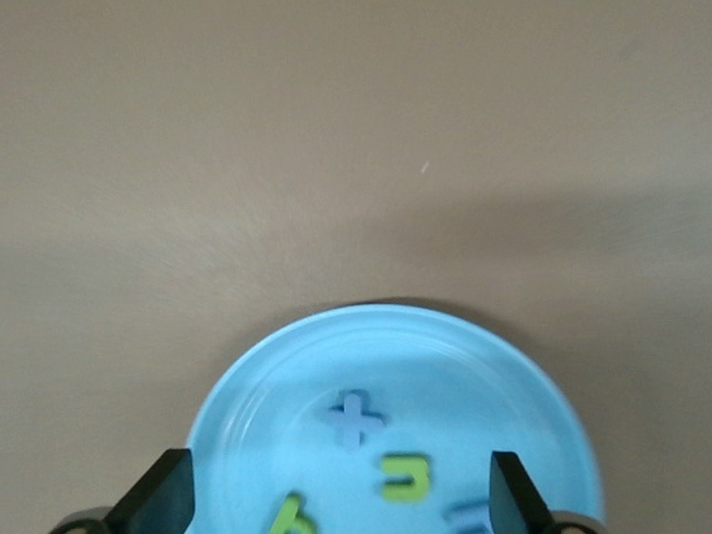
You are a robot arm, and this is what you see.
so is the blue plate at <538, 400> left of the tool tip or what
no
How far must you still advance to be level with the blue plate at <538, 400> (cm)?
7.1 centimetres
